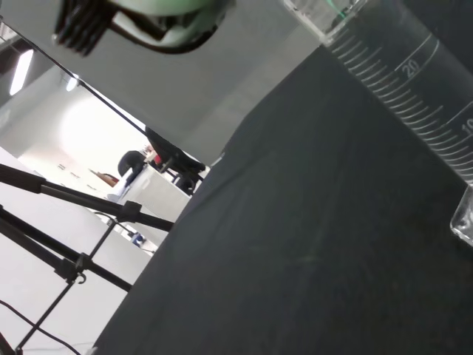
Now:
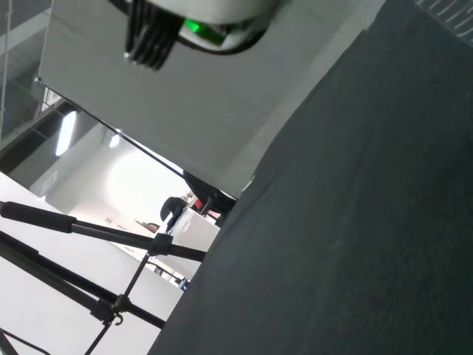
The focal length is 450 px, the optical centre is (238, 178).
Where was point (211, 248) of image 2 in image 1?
[179, 221]
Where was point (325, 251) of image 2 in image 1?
[298, 261]
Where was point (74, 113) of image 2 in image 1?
[31, 52]
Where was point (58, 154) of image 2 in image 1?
[11, 93]
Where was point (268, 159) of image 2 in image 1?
[240, 140]
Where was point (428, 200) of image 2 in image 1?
[388, 241]
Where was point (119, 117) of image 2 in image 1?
[84, 67]
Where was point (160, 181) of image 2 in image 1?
[118, 132]
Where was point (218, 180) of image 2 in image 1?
[181, 142]
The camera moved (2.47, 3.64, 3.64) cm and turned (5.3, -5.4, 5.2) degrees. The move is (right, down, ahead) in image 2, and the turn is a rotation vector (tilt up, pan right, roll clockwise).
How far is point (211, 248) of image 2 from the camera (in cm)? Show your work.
In image 1: (179, 221)
Lens distortion: small
Without the rotation = (179, 221) rotated by (-5.3, 5.4, -5.2) degrees = (227, 266)
Disparity in y = 266 - 248 = 18 px
Pixels from centre = 266 - 178 = 88 px
Depth = (focal length × move down - pixels from centre × move ahead) / disparity = (450 × 3.64 - 88 × 3.64) / 18 = (1638 - 320.32) / 18 = 1317.68 / 18 = 73.2 cm
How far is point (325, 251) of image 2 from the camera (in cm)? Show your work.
In image 1: (298, 261)
Lens distortion: small
Without the rotation = (298, 261) rotated by (-5.3, 5.4, -5.2) degrees = (353, 299)
Disparity in y = 299 - 251 = 48 px
Pixels from centre = 299 - 178 = 121 px
Depth = (focal length × move down - pixels from centre × move ahead) / disparity = (450 × 3.64 - 121 × 3.64) / 48 = (1638 - 440.44) / 48 = 1197.56 / 48 = 24.9 cm
